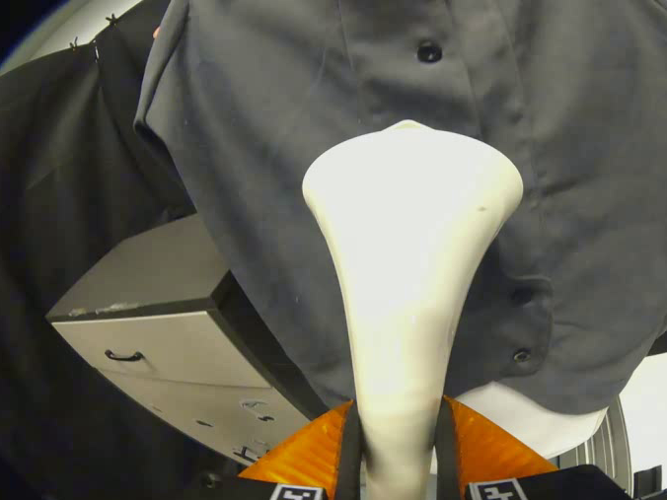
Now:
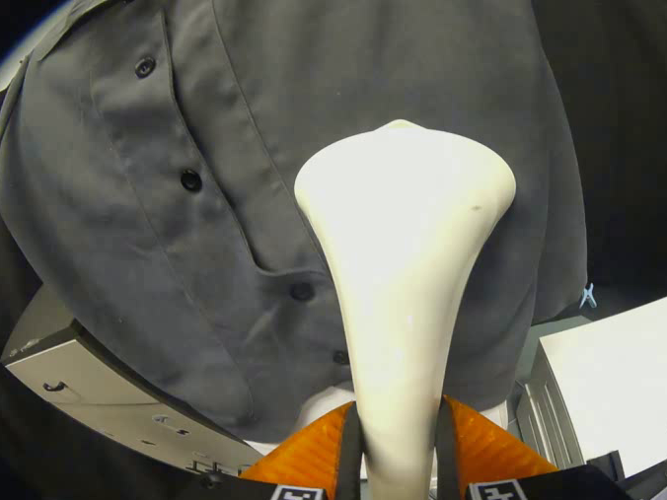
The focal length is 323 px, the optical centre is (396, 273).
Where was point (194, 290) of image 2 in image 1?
hidden
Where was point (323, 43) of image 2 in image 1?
[601, 104]
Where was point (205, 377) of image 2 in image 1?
hidden
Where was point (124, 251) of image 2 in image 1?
hidden
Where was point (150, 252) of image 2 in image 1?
hidden
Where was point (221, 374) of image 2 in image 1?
hidden
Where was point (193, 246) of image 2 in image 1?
hidden
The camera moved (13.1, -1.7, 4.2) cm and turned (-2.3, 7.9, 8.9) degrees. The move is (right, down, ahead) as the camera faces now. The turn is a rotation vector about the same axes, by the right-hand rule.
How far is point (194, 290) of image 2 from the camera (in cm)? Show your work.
In image 1: hidden, so can't triangulate
Depth ≈ 20.3 cm
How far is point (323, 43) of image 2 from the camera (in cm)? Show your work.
In image 1: (601, 104)
Lens distortion: too large to triangulate
Depth ≈ 12.2 cm
